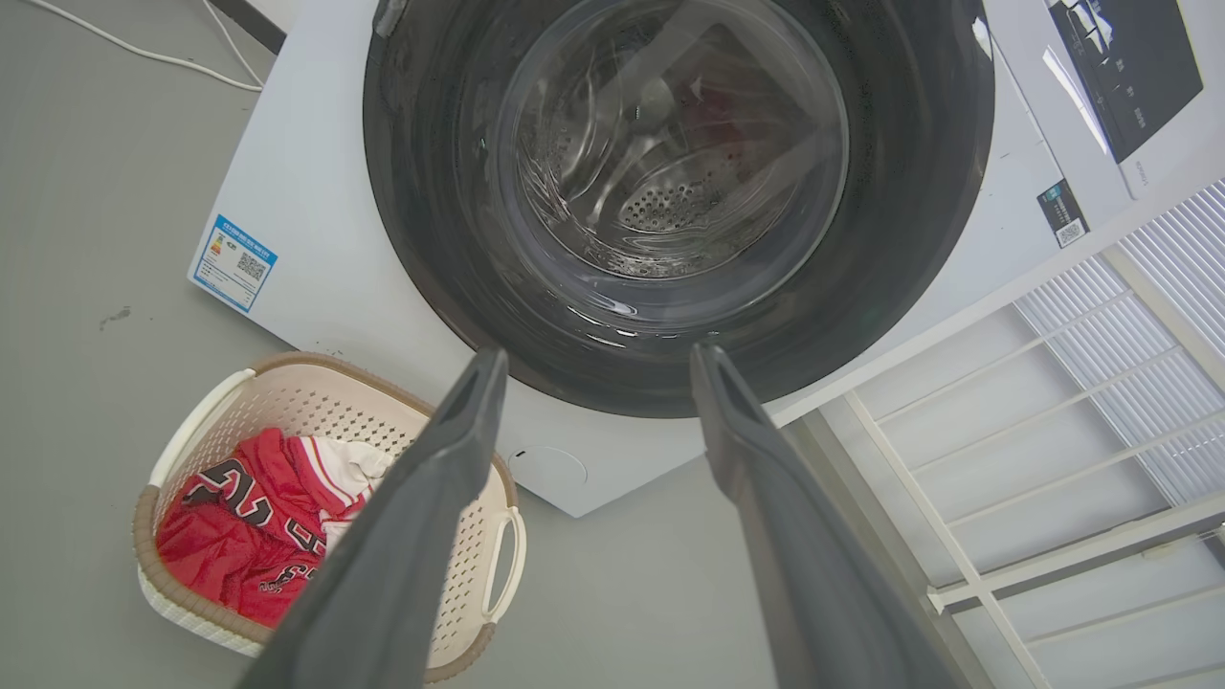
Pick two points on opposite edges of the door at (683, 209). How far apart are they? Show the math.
Real span ≈ 49.5 cm
Edge pixels: (378, 209), (971, 209)
Apparent span = 971 − 378 = 593 px
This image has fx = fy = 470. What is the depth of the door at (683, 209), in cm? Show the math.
Distance from the camera = focal length × real span / apparent span = 470 × 49.5 / 593 = 39.2 cm
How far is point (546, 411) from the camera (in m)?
0.601
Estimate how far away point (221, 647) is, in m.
0.405
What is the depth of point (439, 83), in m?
0.366
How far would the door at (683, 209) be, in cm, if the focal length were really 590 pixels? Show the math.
Distance from the camera = focal length × real span / apparent span = 590 × 49.5 / 593 = 49.2 cm
